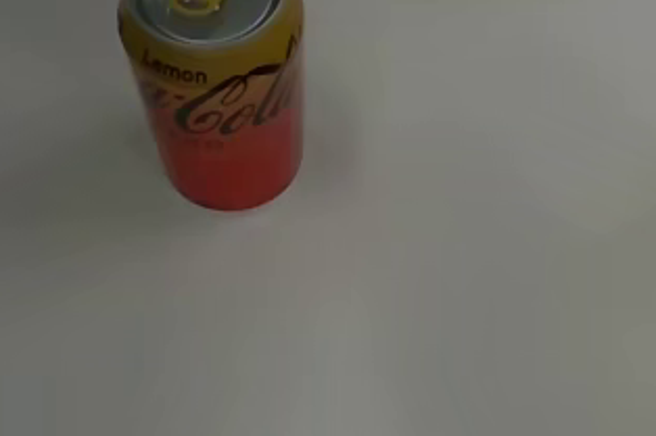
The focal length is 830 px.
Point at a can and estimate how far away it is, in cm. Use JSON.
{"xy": [212, 40], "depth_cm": 26.7}
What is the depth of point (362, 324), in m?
0.356
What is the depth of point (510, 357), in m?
0.355
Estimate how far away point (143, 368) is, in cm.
34.0
